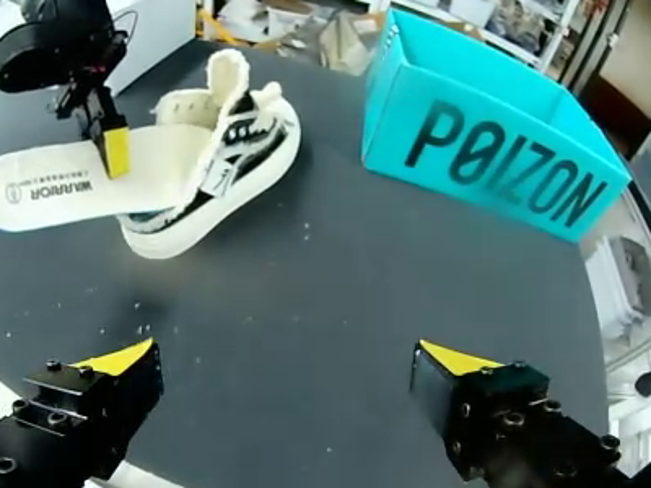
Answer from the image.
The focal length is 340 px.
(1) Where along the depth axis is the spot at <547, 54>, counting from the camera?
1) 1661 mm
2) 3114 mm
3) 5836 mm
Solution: 1)
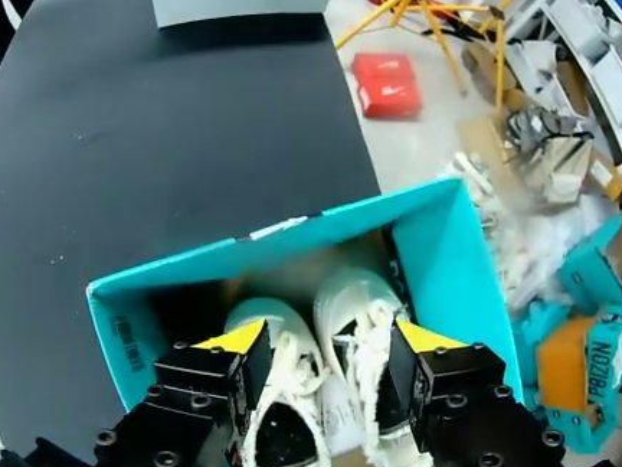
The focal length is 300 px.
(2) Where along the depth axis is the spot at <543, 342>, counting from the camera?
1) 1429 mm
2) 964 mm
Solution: 2)
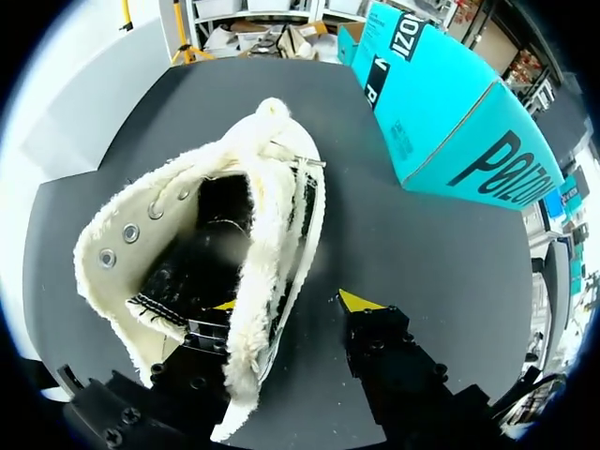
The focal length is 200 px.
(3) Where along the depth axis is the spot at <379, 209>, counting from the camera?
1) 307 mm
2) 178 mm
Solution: 2)
